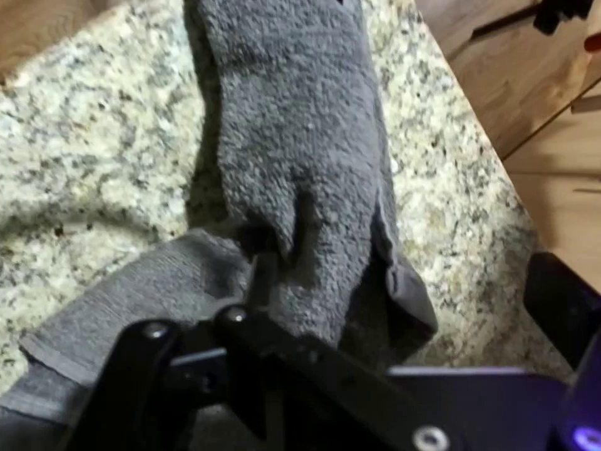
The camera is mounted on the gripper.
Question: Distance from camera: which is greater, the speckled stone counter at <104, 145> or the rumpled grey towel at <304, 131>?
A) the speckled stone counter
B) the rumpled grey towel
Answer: A

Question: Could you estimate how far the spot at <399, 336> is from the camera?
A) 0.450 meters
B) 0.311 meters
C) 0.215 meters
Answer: B

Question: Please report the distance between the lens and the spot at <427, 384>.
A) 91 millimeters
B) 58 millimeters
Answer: A

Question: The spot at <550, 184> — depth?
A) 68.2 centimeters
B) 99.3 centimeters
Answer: B

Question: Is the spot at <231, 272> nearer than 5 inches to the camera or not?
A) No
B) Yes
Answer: A

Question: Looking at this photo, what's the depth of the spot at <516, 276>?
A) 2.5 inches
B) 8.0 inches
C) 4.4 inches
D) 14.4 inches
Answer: D

